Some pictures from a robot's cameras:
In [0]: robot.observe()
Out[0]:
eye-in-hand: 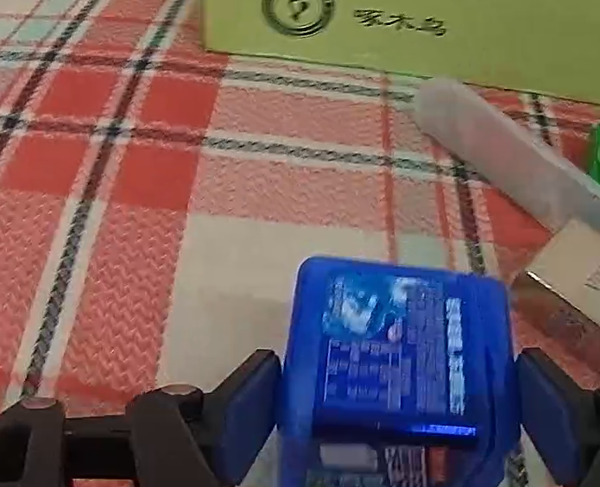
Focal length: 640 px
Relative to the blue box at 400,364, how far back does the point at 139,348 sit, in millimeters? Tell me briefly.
It's 69 millimetres deeper.
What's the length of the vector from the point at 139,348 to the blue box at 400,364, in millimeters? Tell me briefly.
103 millimetres or so.
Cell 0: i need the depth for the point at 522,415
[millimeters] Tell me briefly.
Looks like 131 millimetres.
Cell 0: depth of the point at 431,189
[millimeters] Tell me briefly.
Depth: 269 millimetres.
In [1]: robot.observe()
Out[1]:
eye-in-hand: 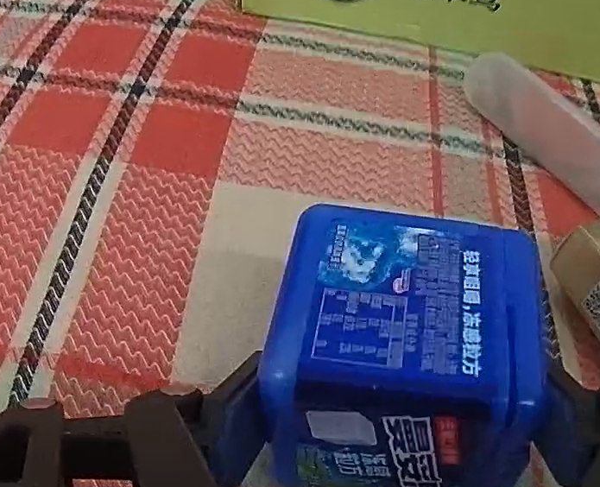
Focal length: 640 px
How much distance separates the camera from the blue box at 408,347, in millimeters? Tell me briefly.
119 millimetres.
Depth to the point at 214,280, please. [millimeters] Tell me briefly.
About 198 millimetres from the camera.
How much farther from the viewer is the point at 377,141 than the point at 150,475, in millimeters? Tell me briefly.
The point at 377,141 is farther by 168 millimetres.
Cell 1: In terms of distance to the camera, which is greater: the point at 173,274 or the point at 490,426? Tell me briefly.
I'd go with the point at 173,274.
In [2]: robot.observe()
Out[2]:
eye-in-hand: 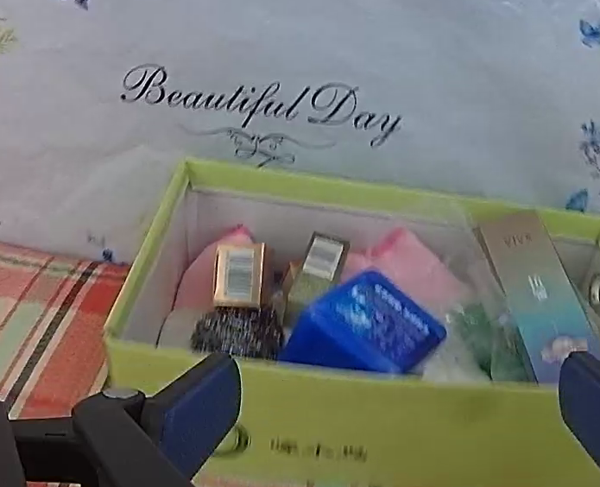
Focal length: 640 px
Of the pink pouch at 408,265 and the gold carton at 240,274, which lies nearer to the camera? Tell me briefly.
The gold carton is closest.
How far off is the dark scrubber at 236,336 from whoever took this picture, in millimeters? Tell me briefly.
Its depth is about 310 millimetres.
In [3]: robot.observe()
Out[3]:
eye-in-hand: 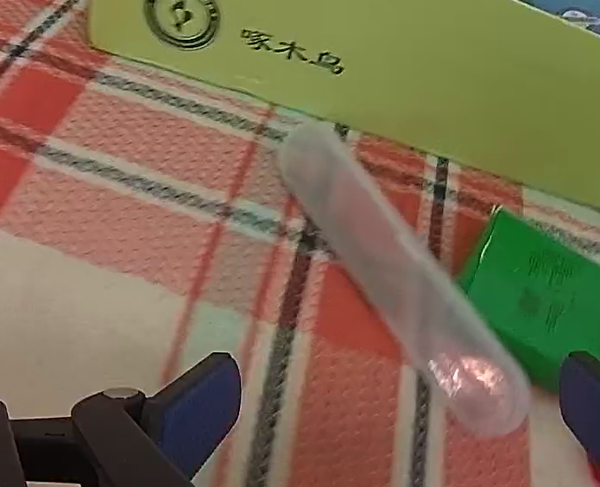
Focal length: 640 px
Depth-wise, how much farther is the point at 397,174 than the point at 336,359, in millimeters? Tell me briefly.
64 millimetres, approximately.
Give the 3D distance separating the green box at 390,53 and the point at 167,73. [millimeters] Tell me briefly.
roughly 103 millimetres
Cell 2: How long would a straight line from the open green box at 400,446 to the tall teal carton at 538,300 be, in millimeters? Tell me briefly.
Estimated: 113 millimetres.
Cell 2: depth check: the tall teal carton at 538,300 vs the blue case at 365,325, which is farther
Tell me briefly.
The tall teal carton is the farther one.
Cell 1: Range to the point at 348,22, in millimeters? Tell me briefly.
Approximately 290 millimetres.
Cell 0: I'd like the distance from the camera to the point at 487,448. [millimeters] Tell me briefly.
Roughly 129 millimetres from the viewpoint.
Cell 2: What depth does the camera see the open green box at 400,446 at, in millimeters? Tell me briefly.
Close to 291 millimetres.
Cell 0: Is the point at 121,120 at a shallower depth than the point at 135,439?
no
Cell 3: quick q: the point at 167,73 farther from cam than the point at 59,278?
yes
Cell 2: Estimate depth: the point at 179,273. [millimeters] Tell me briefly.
I'd estimate 391 millimetres.
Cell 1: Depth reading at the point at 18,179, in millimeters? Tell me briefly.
That's 214 millimetres.
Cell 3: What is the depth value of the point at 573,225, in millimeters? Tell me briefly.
Roughly 291 millimetres.
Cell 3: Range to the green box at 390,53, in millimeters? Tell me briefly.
Somewhere near 257 millimetres.
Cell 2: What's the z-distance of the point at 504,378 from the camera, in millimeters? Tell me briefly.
I'd say 317 millimetres.
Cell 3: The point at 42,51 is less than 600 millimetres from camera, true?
yes
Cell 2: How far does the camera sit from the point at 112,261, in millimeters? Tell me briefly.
It's roughly 461 millimetres from the lens.
